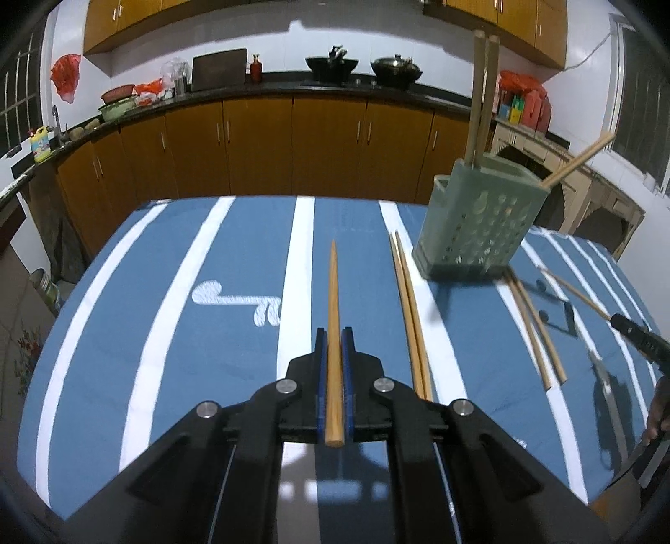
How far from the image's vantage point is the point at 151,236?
0.310m

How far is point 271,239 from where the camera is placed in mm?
322

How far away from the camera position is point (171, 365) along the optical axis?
0.184m

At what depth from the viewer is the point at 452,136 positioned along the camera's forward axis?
1232 millimetres

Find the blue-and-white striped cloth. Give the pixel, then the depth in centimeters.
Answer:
(168,335), 20.5 centimeters

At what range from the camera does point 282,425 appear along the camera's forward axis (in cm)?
6.1

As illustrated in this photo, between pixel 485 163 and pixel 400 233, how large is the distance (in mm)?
157

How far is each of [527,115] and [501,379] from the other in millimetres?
2056

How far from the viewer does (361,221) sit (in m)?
0.369

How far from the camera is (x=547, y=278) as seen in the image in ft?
1.041

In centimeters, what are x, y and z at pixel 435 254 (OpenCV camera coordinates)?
(11.2, -2.0, 26.9)

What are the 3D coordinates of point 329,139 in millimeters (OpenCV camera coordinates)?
(-28, -724, 1264)

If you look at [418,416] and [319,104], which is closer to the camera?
[418,416]

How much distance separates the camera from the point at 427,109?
113.3 cm

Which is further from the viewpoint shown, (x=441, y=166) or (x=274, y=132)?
(x=441, y=166)

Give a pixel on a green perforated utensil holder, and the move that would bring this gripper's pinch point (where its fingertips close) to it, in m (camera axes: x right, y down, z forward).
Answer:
(478, 226), offset (0.151, -0.084, 0.108)

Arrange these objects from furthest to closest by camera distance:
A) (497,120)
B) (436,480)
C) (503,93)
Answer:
(503,93), (497,120), (436,480)

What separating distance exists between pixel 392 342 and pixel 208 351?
0.166m

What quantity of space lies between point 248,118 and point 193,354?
134.1 cm
